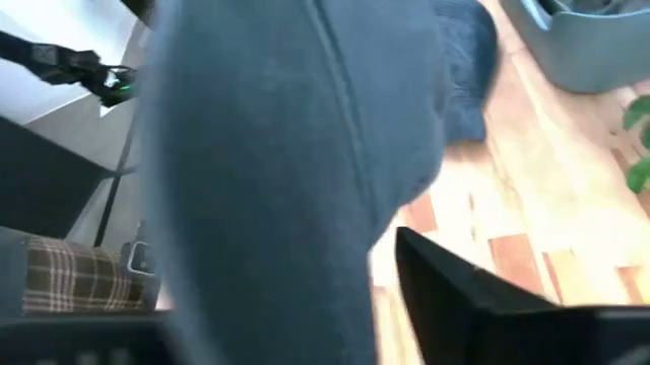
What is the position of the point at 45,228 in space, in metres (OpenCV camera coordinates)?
(-1.726, 0.277, 1.964)

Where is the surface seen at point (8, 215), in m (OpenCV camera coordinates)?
(-1.782, 0.181, 1.801)

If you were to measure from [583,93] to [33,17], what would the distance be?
3444 millimetres

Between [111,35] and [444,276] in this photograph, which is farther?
[111,35]

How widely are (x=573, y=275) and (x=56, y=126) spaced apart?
12.687ft

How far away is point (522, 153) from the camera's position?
363mm

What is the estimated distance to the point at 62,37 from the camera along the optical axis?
262.3cm

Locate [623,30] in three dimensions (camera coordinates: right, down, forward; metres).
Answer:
(0.243, -0.127, 0.271)

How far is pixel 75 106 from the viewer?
3.007 meters

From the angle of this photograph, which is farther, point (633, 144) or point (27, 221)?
point (27, 221)

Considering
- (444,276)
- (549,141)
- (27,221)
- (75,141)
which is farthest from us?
(75,141)

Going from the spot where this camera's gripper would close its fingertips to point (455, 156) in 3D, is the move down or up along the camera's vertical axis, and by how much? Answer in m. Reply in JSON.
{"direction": "up", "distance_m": 0.050}

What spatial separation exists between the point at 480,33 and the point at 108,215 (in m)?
2.298

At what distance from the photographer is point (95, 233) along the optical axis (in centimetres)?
200.8

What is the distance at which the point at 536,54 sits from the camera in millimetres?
387

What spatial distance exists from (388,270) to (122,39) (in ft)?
12.315

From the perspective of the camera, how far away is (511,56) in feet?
1.384

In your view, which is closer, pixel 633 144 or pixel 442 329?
pixel 442 329

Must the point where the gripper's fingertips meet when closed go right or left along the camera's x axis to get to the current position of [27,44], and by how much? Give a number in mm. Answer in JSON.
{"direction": "left", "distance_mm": 613}

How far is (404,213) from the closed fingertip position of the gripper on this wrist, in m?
0.290

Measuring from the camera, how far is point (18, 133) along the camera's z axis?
6.046 ft

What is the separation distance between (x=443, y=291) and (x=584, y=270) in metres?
0.310

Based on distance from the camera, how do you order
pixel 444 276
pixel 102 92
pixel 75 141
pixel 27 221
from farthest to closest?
pixel 75 141 → pixel 27 221 → pixel 102 92 → pixel 444 276

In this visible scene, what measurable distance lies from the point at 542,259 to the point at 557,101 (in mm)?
185

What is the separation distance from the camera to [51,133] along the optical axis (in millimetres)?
2938

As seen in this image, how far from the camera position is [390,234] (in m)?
0.384

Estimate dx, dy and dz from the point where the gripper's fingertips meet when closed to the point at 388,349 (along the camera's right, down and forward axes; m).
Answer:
(0.048, 0.150, 0.223)
